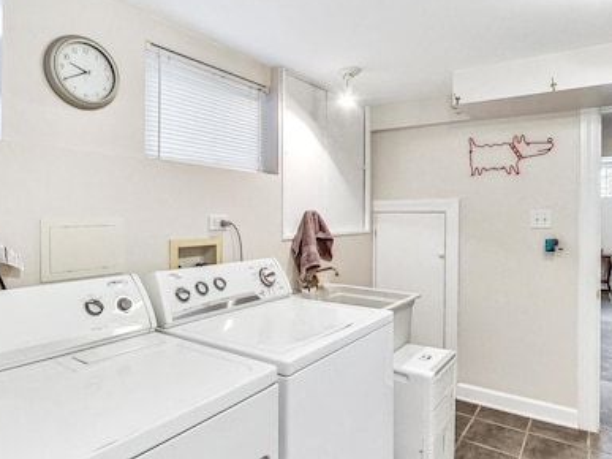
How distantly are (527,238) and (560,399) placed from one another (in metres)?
1.08

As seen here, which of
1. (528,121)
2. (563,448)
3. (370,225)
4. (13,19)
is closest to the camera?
(13,19)

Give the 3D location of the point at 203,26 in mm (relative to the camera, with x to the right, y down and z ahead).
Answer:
(-485, -948, 2064)

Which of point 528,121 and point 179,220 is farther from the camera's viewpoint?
point 528,121

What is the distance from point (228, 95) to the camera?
2.39 m

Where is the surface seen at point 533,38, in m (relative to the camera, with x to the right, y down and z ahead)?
(1.15, -0.96, 2.22)

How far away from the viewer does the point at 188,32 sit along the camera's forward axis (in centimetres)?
211

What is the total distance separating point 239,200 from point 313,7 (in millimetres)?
968

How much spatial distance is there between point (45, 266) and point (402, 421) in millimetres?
1717

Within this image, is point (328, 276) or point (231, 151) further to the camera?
point (328, 276)

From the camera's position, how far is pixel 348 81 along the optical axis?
9.13 ft

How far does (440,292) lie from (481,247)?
0.45m

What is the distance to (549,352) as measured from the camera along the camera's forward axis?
2798 millimetres

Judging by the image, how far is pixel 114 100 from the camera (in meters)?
1.79

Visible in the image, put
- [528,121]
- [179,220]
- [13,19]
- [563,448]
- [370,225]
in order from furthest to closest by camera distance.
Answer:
[370,225] → [528,121] → [563,448] → [179,220] → [13,19]

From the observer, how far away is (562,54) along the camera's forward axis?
2379 mm

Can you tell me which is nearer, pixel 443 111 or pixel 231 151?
pixel 231 151

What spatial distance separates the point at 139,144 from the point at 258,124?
880 mm

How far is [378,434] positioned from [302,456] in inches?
20.2

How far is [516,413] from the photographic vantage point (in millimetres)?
2877

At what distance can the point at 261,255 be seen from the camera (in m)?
2.40

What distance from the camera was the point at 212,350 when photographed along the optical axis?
1268 mm

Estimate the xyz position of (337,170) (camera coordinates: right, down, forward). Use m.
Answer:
(0.23, -0.42, 3.11)
